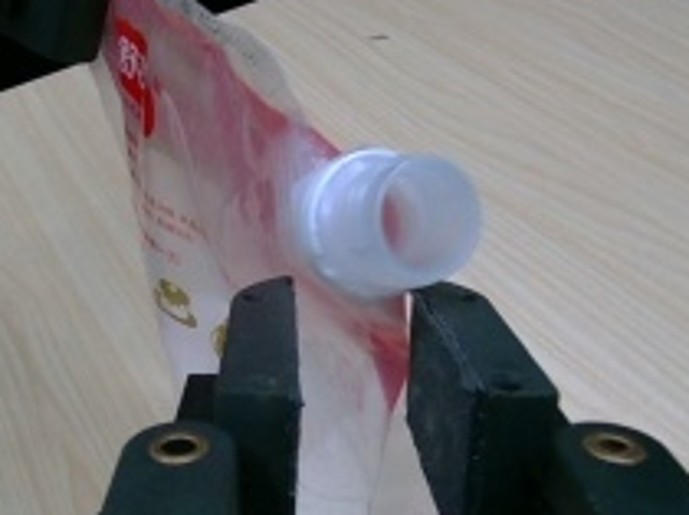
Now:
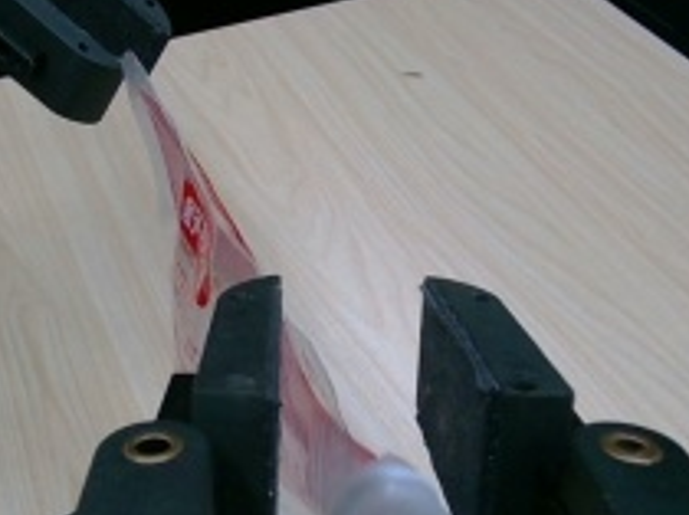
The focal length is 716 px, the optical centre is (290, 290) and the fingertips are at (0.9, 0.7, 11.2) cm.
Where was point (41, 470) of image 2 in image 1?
[47, 498]
